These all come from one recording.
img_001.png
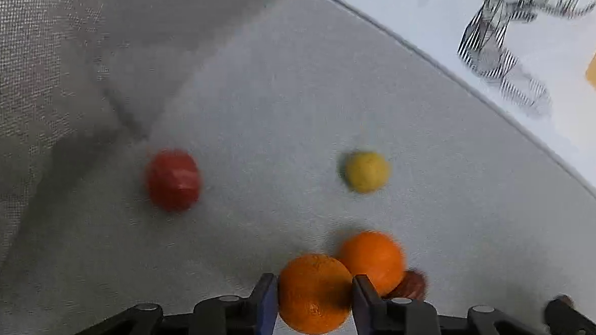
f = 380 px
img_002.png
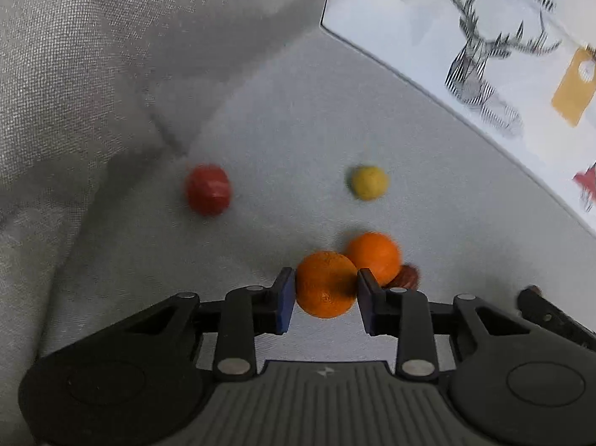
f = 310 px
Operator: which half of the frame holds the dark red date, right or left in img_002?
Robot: right
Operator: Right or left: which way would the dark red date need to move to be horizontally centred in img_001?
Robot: left
